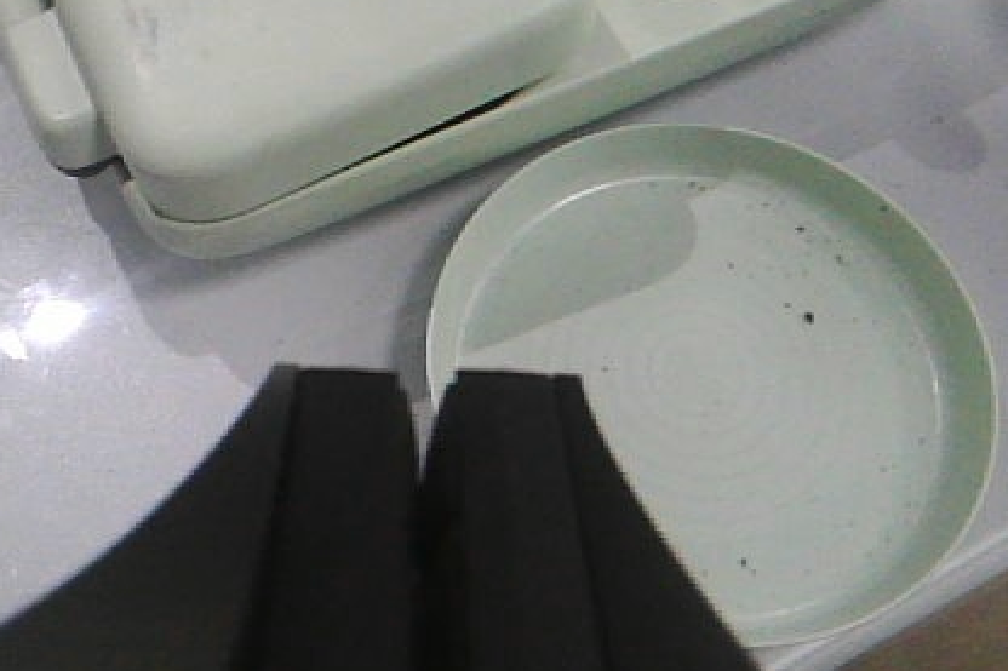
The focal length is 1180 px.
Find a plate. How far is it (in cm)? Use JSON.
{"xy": [769, 335], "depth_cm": 41.5}
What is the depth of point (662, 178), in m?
0.448
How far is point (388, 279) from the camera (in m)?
0.435
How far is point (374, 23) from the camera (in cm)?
37.1
